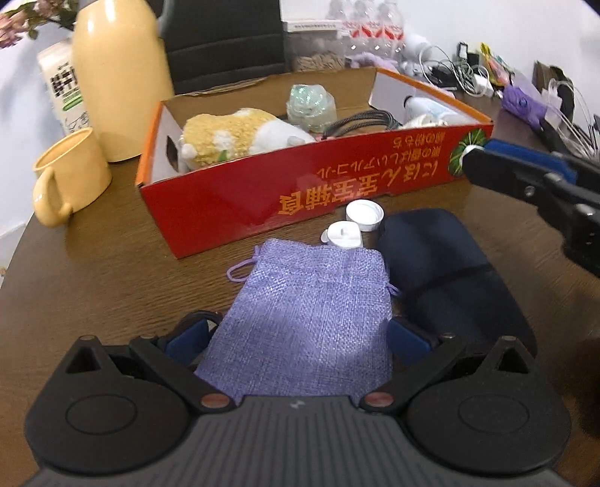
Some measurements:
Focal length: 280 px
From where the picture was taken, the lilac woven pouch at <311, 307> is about 16.1 centimetres away.
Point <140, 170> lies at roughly 16.1 centimetres from the camera.
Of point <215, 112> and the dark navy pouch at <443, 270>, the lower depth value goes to the dark navy pouch at <443, 270>.
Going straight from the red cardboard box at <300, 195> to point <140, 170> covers 11.5 centimetres.
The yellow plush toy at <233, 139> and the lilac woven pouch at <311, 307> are 16.3 centimetres apart.
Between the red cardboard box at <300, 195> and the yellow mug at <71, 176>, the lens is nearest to the red cardboard box.
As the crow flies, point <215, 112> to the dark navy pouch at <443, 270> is 33.3 centimetres.
